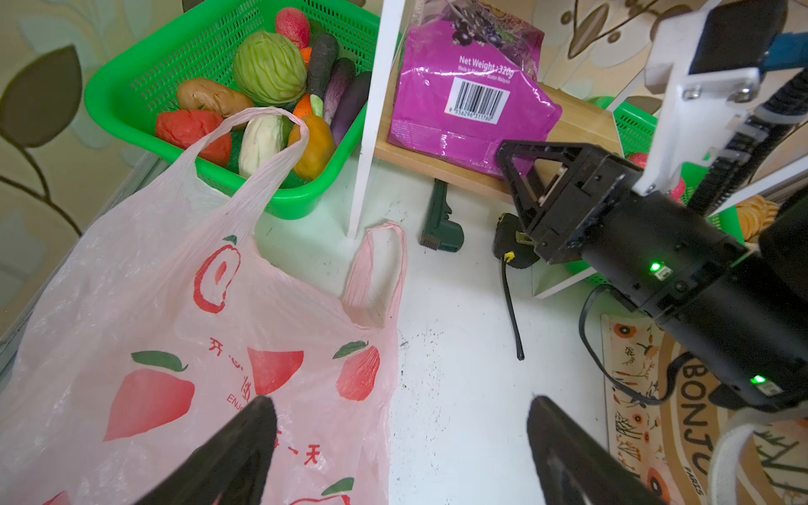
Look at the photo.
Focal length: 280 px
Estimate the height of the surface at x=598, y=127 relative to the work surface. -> Its height is 16.1cm.
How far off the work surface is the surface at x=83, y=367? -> It's 13.2cm up.
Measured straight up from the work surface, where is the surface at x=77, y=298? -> It's 9.7cm up.
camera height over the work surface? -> It's 34.7cm up.
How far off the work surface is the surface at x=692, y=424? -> Its height is 10.1cm.
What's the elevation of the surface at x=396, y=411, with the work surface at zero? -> It's 0.0cm up.
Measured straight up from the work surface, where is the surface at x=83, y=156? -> Its height is 1.8cm.
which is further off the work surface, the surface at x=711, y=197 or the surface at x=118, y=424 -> It's the surface at x=711, y=197.
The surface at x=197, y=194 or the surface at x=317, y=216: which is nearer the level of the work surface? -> It's the surface at x=317, y=216.
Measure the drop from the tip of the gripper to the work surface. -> I'd estimate 24.3cm.
